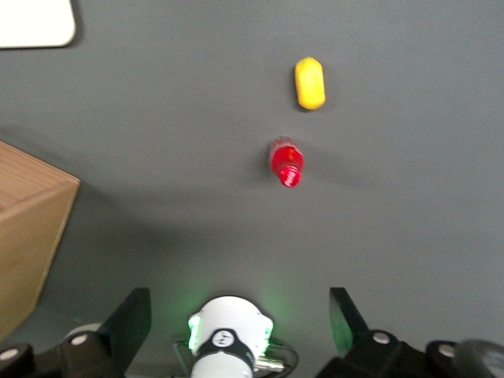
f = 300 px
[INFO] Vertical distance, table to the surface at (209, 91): 0 mm.
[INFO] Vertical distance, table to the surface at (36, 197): 113 mm.
